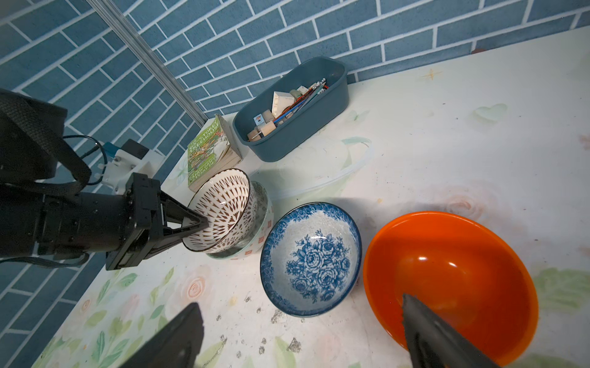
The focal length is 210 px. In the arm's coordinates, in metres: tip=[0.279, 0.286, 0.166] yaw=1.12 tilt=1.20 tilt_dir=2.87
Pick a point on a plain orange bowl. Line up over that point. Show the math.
Plain orange bowl: pixel (447, 271)
Spot straight below the gripper: (365, 347)
Offset right in the picture: about 0.091 m
Offset up in the picture: about 0.052 m
Picture right, in the arm's axes = (cos(yaw), sin(yaw)) = (cos(1.12), sin(1.12)) = (0.436, 0.900)
Picture up, in the arm's axes = (-sin(yaw), cos(yaw)) = (-0.900, 0.436)
Move = offset right * picture right + offset up * picture up = 0.091 * (0.436, 0.900) + 0.052 * (-0.900, 0.436) = (-0.007, 0.105) m
New position = tip + move = (0.279, 0.286) + (-0.007, 0.105) = (0.272, 0.391) m
Distance to move = sqrt((-0.007)^2 + 0.105^2) = 0.105 m
Lined up before the move (within 0.02 m)? 0.105 >= 0.02, so no
